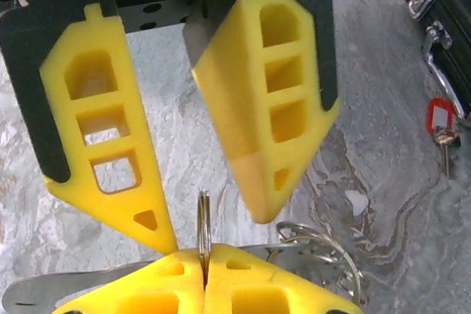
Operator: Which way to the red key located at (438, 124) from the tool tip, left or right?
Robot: right
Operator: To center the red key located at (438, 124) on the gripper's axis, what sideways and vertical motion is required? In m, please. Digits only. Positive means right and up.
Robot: [0.225, -0.091]
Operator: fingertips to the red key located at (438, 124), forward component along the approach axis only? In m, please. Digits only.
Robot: 0.261
